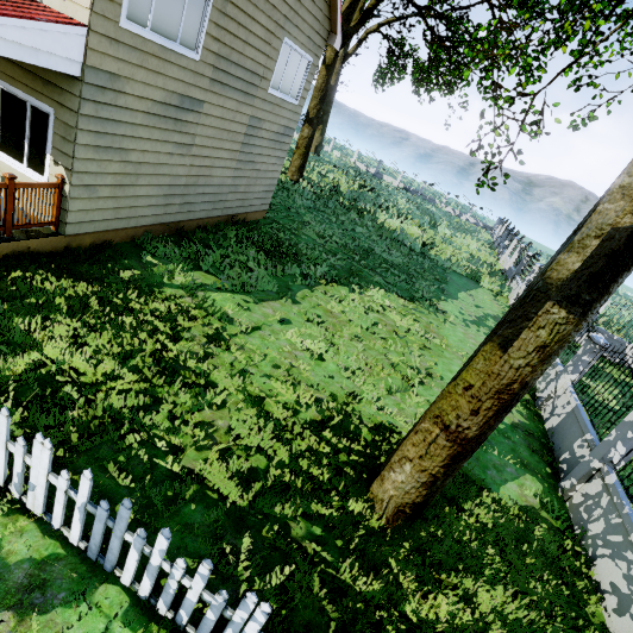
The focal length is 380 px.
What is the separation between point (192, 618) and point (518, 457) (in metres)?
6.74

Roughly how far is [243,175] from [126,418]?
878 centimetres

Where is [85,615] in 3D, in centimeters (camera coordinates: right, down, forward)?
(-193, 249, 333)

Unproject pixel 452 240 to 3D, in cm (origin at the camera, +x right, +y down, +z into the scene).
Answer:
(985, -549, 2695)

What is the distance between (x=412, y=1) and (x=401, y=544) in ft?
72.7

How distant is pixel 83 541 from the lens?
145 inches

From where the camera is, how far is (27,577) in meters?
3.40

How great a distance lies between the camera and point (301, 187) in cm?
2234

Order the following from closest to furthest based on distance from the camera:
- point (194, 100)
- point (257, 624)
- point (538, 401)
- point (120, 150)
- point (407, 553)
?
point (257, 624)
point (407, 553)
point (120, 150)
point (194, 100)
point (538, 401)

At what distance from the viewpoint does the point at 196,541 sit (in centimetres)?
411

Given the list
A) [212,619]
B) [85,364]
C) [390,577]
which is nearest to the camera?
[212,619]

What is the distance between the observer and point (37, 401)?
4.69 m

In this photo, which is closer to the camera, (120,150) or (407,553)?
(407,553)

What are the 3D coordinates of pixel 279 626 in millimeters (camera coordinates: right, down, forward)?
(-352, 2959, 3760)

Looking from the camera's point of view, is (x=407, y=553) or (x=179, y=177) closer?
(x=407, y=553)

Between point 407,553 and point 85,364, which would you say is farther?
point 85,364

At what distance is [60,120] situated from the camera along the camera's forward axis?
21.5ft

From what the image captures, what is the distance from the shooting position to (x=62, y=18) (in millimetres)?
5638

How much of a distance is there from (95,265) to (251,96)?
19.9ft

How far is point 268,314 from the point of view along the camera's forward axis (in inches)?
338

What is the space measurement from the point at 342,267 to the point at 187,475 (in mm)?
9609

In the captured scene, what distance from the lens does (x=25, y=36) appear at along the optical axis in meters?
5.19

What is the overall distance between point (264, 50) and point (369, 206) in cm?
1613
